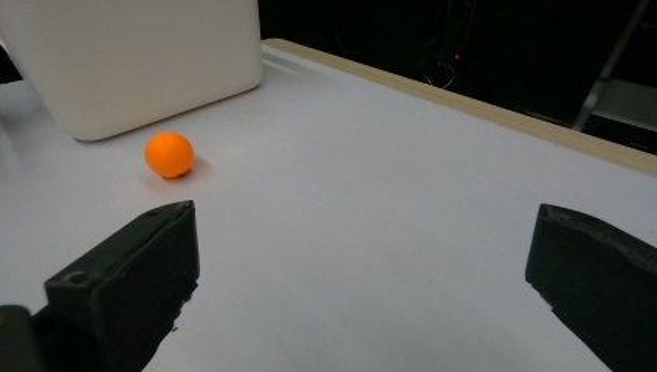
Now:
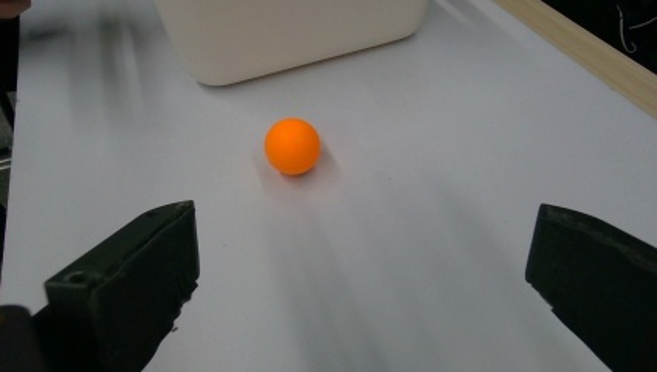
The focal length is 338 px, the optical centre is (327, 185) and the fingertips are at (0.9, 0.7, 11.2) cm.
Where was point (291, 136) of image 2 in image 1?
[165, 142]
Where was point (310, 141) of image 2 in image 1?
[185, 146]
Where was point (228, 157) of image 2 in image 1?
[114, 181]
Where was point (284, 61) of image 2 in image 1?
[155, 112]
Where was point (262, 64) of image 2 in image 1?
[135, 115]
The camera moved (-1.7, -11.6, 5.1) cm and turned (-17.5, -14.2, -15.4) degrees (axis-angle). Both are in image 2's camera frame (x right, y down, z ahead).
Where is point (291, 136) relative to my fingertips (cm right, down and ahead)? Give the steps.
In image 1: (165, 142)
Lens distortion: small
Corrected for the turn = (165, 142) rotated by (17.5, 14.2, 15.4) degrees = (278, 5)
Shift in y = 5 − 136 = -131 px
Pixels from centre = 5 − 185 = -180 px
Depth = (focal length × move down − pixels from centre × move ahead) ÷ shift = (338 × (-11.6) − (-180) × 5.1) ÷ (-131) = (-3920.8 − (-918)) ÷ (-131) = -3002.8 ÷ (-131) = 22.9 cm
Right of the camera = (x − centre x) × depth ÷ focal length = (291 − 327) × 22.9 ÷ 338 = -2.4 cm
Down from the camera = (y − centre y) × depth ÷ focal length = (136 − 185) × 22.9 ÷ 338 = -3.3 cm
From the fingertips = (right, down, depth) − fingertips = (-2.4, -3.3, 22.9) − (0.9, 0.7, 11.2) = (-3.3, -4.0, 11.7) cm
Would closing now pinch that exact spot? no
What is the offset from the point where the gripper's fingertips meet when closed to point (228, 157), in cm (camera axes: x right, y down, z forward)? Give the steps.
In image 1: (114, 181)
Lens distortion: small
Corrected for the turn = (114, 181) rotated by (17.5, 14.2, 15.4) degrees = (228, 37)
Shift in y = 37 − 157 = -120 px
Pixels from centre = 37 − 185 = -148 px
Depth = (focal length × move down − pixels from centre × move ahead) ÷ shift = (338 × (-11.6) − (-148) × 5.1) ÷ (-120) = (-3920.8 − (-754.8)) ÷ (-120) = -3166 ÷ (-120) = 26.4 cm
Right of the camera = (x − centre x) × depth ÷ focal length = (228 − 327) × 26.4 ÷ 338 = -7.7 cm
Down from the camera = (y − centre y) × depth ÷ focal length = (157 − 185) × 26.4 ÷ 338 = -2.2 cm
From the fingertips = (right, down, depth) − fingertips = (-7.7, -2.2, 26.4) − (0.9, 0.7, 11.2) = (-8.6, -2.9, 15.2) cm
Would closing now pinch that exact spot? no
